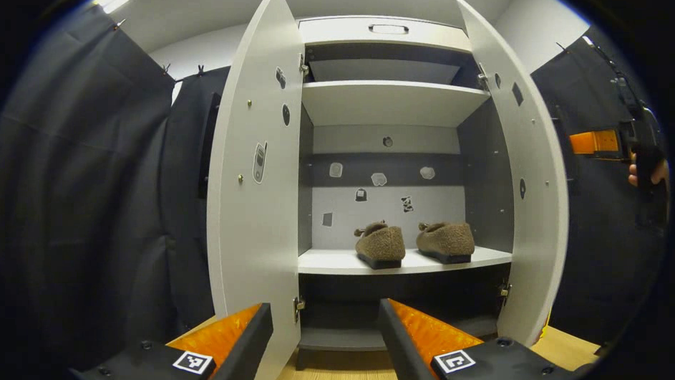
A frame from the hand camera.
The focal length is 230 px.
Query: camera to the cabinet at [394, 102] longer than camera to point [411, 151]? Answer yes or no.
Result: No.
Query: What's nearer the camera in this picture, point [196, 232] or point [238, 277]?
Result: Point [238, 277].
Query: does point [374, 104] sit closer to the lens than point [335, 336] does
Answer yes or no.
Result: No.
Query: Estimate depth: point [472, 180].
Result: 25.0 inches.
